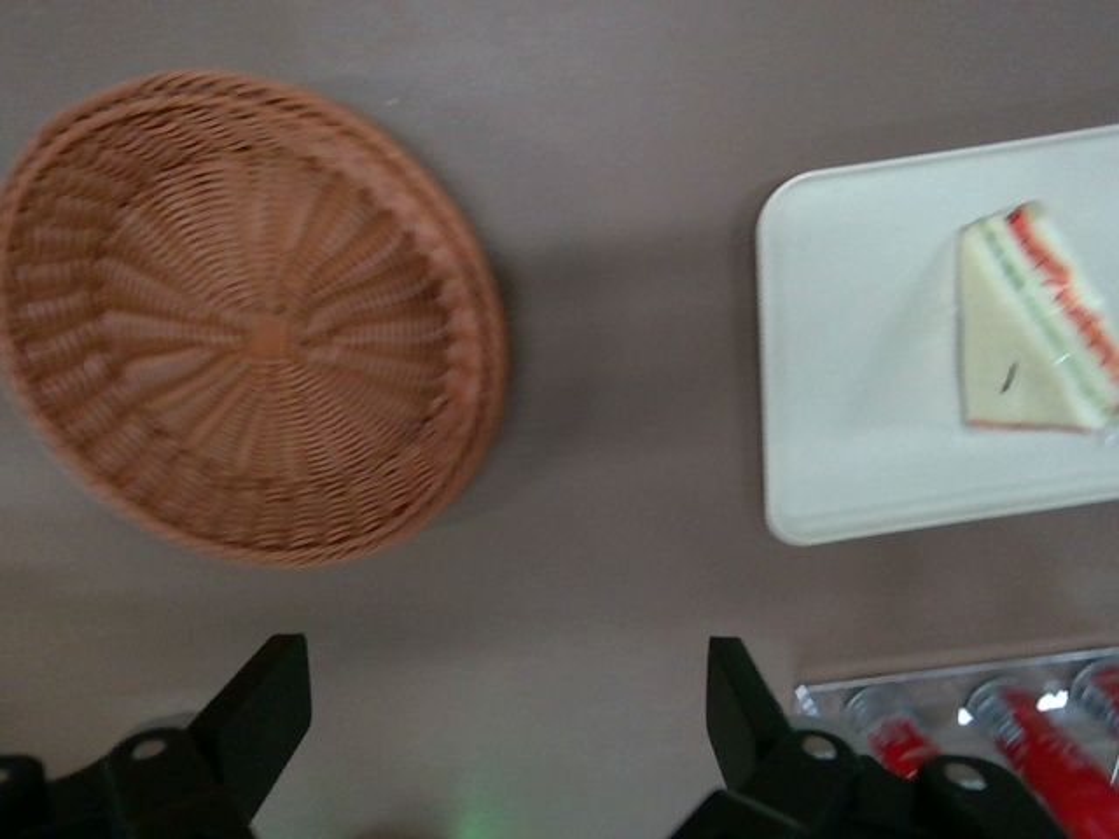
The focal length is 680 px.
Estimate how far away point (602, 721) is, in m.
0.587
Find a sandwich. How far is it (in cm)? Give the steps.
Position in the image: (1034, 324)
Opposite edges: (1036, 203), (1036, 427)
Size in the image = 427 − 203 = 224 px
Actual size ≈ 14.1 cm
Depth = focal length × actual size ÷ size in the image = 680 × 14.1 ÷ 224 = 42.8 cm
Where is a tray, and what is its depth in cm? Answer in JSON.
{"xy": [857, 350], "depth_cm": 46.2}
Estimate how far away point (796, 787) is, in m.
0.095
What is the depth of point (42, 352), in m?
0.399
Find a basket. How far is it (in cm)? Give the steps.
Position in the image: (254, 313)
Opposite edges: (255, 79), (255, 560)
Size in the image = 560 − 79 = 481 px
Actual size ≈ 28.7 cm
Depth = focal length × actual size ÷ size in the image = 680 × 28.7 ÷ 481 = 40.6 cm
